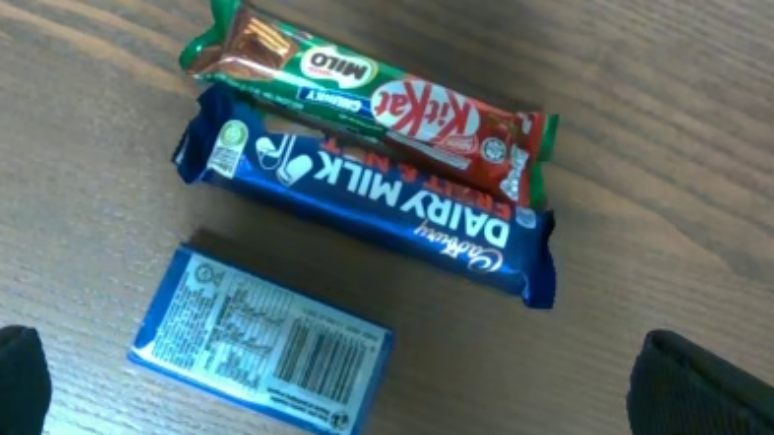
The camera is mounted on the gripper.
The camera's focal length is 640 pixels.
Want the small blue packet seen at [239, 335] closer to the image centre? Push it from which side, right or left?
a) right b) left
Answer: b
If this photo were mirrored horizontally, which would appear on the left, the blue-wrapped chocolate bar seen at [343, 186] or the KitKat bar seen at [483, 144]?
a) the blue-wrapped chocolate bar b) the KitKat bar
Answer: b
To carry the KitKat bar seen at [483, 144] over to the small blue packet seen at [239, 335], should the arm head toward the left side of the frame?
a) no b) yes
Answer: b
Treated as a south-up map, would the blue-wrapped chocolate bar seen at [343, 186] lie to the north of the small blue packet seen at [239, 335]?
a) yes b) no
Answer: b
